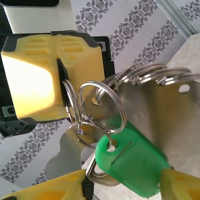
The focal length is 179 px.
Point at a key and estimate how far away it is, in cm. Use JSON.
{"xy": [132, 160], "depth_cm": 8.5}
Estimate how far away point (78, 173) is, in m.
0.084
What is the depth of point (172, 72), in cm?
7.6
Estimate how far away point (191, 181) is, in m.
0.075
